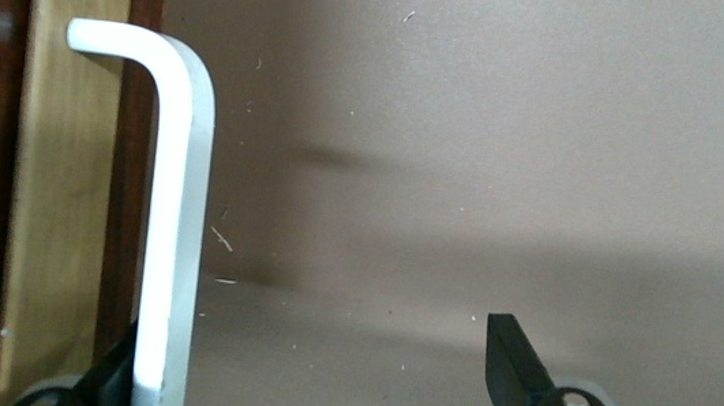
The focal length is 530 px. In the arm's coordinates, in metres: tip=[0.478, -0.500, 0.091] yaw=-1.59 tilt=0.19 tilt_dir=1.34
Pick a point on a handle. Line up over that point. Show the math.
Handle: pixel (179, 207)
Where the gripper would land: (384, 245)
Error right in the picture ≈ -0.015 m
Error up in the picture ≈ 0.051 m
Picture right, in the arm's axes = (cos(yaw), sin(yaw)) = (cos(-1.59), sin(-1.59)) = (-0.019, -1.000)
Picture up, in the arm's axes = (-sin(yaw), cos(yaw)) = (1.000, -0.019)
Move = error right × picture right + error up × picture up = -0.015 × (-0.019, -1.000) + 0.051 × (1.000, -0.019) = (0.051, 0.014) m
Goal = tip + move = (0.478, -0.500) + (0.051, 0.014) = (0.529, -0.486) m
Length of the move = √(0.051² + 0.014²) = 0.053 m
Lined up already (within 0.02 m)? 0.053 ≥ 0.02, so no
